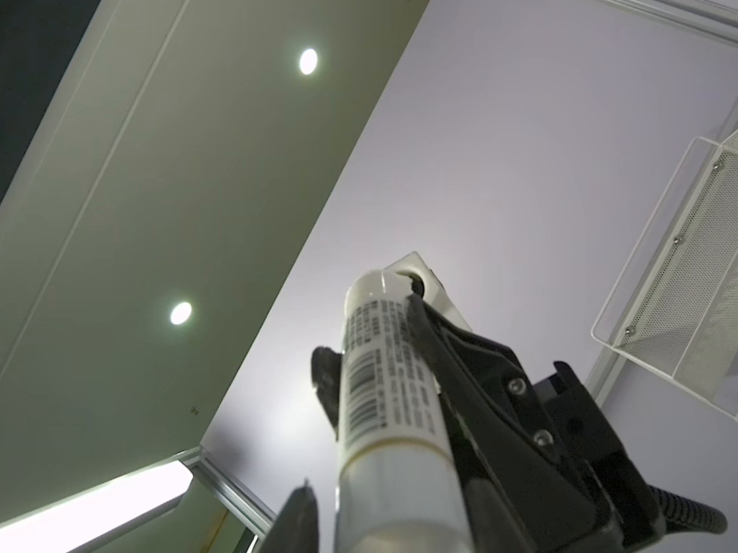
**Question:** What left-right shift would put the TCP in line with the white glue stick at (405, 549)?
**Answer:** 0.003m right

